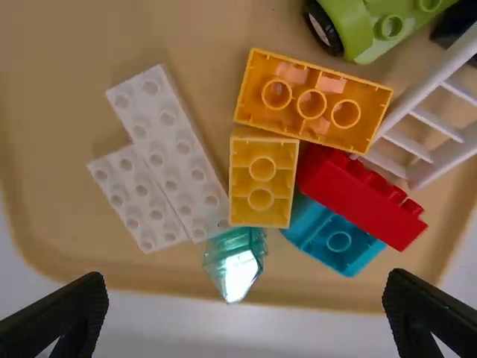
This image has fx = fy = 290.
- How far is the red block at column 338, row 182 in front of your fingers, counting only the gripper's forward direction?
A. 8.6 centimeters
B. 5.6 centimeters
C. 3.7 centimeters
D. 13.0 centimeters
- B. 5.6 centimeters
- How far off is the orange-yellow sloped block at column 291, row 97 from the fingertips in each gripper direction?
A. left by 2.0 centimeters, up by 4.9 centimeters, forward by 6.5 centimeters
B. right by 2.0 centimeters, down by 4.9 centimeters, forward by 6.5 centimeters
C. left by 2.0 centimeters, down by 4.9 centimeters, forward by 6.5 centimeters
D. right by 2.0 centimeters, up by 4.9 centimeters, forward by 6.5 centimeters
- D. right by 2.0 centimeters, up by 4.9 centimeters, forward by 6.5 centimeters
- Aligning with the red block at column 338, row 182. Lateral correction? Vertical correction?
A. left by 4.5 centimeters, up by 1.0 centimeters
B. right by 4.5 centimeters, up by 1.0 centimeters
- B. right by 4.5 centimeters, up by 1.0 centimeters
